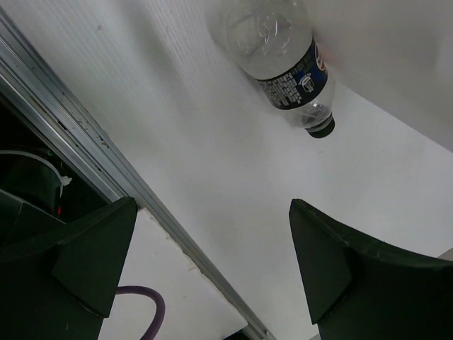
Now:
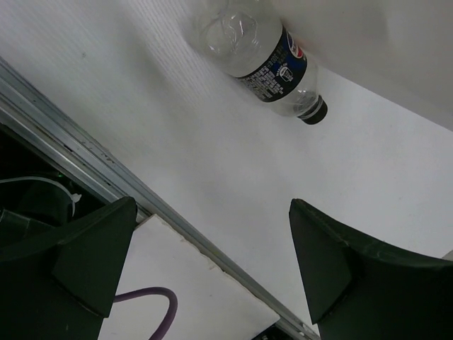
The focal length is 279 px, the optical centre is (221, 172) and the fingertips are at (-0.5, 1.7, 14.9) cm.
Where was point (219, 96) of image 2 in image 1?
[232, 96]
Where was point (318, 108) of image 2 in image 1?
[327, 124]
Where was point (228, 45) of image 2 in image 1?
[258, 45]
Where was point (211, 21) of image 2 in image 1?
[243, 17]
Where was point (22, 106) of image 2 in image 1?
[18, 72]
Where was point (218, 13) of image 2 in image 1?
[251, 9]
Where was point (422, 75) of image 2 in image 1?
out of view
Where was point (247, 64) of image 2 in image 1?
[272, 68]
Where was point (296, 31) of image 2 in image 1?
[325, 43]
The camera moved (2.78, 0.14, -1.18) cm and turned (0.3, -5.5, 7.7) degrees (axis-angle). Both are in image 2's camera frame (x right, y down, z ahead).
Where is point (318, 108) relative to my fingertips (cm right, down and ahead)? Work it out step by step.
In image 1: (327, 124)
Lens distortion: small
Corrected for the turn = (327, 124) rotated by (-0.3, 5.5, -7.7) degrees = (351, 107)
Disparity in x = 351 - 318 = 33 px
Pixels from centre = 351 - 221 = 130 px
Depth = (focal length × move right - pixels from centre × move ahead) / disparity = (279 × 2.78 - 130 × (-1.18)) / 33 = (775.62 - (-153.4)) / 33 = 929.02 / 33 = 28.2 cm
Right of the camera = (x - centre x) × depth / focal length = (318 - 221) × 28.2 / 279 = 9.8 cm
Down from the camera = (y - centre y) × depth / focal length = (108 - 172) × 28.2 / 279 = -6.5 cm
Offset = (right, down, depth) - fingertips = (9.8, -6.5, 28.2) - (-0.5, 1.7, 14.9) = (10.3, -8.2, 13.3) cm
Between the fingers? no
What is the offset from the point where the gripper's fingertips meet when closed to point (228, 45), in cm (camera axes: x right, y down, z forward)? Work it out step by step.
In image 1: (258, 45)
Lens distortion: small
Corrected for the turn = (258, 45) rotated by (-0.3, 5.5, -7.7) degrees = (268, 39)
Disparity in x = 268 - 228 = 40 px
Pixels from centre = 268 - 221 = 47 px
Depth = (focal length × move right - pixels from centre × move ahead) / disparity = (279 × 2.78 - 47 × (-1.18)) / 40 = (775.62 - (-55.46)) / 40 = 831.08 / 40 = 20.8 cm
Right of the camera = (x - centre x) × depth / focal length = (228 - 221) × 20.8 / 279 = 0.5 cm
Down from the camera = (y - centre y) × depth / focal length = (45 - 172) × 20.8 / 279 = -9.5 cm
Offset = (right, down, depth) - fingertips = (0.5, -9.5, 20.8) - (-0.5, 1.7, 14.9) = (1.0, -11.2, 5.9) cm
Between the fingers? no
